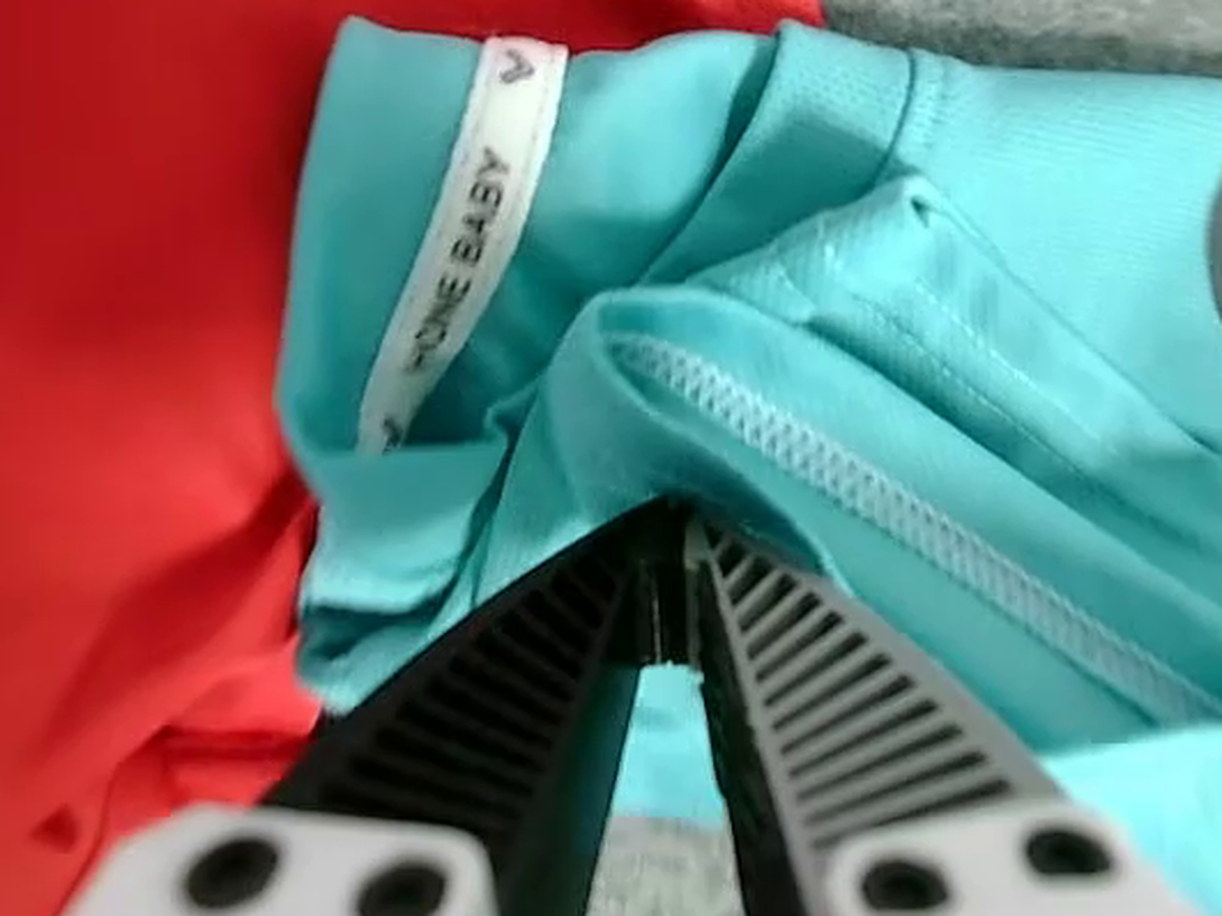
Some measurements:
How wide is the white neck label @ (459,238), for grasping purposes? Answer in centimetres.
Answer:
1.1cm
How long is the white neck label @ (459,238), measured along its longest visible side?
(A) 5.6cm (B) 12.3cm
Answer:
(A)
